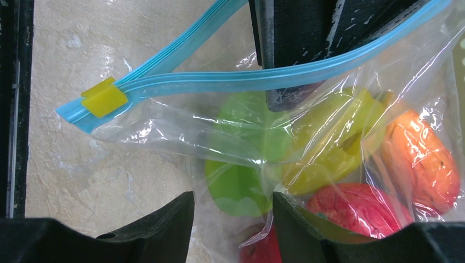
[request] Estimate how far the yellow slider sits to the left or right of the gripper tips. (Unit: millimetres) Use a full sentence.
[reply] The lateral offset of the yellow slider from the gripper fingertips is 49 millimeters to the left.
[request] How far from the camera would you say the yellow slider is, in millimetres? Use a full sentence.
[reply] In this image, the depth of the yellow slider is roughly 92 millimeters.
